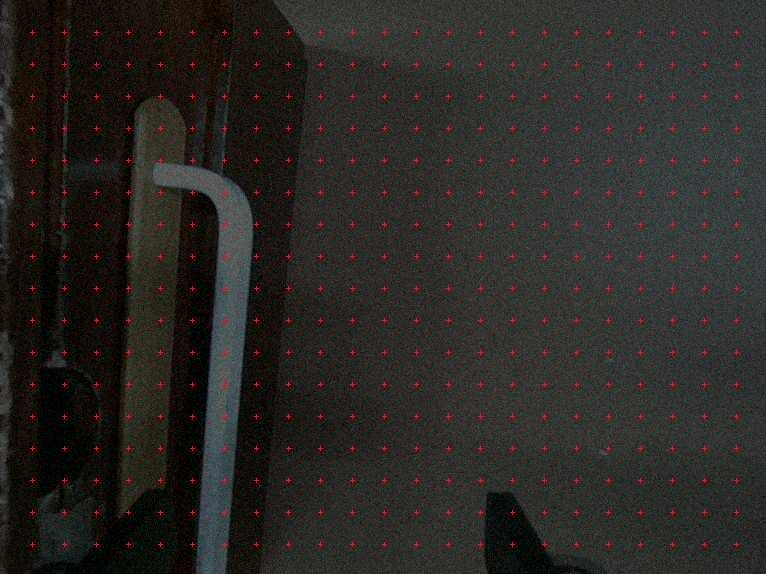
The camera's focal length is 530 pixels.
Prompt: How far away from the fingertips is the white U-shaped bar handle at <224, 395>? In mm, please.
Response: roughly 53 mm

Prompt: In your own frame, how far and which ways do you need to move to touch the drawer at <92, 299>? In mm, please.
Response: 68 mm to the left, then 68 mm up, then 6 mm back

